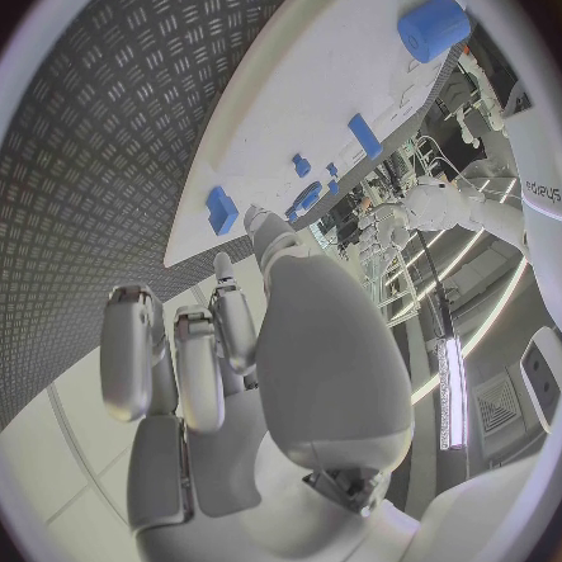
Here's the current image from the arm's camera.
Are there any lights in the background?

Yes, bright strip lights are visible.

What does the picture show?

A grey robotic hand is seen close up beside a white surface with several blue parts on it.

Distance from pixel (269, 150) to the blue block located at (222, 209), in meters? Round it. Leave out the unit.

0.05

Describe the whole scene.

A wide-angle view shows a grey robotic hand next to a white board or tray holding blue parts of various shapes. A dark textured surface with a repeating pattern of short marks lies behind it. Other white robot parts and bright strip lights are visible in the background.

Tell me how far into the scene the blue block located at (222, 209) sits, measured from the camera. Report lengths in meters. Round it. Leave out the unit.

0.12

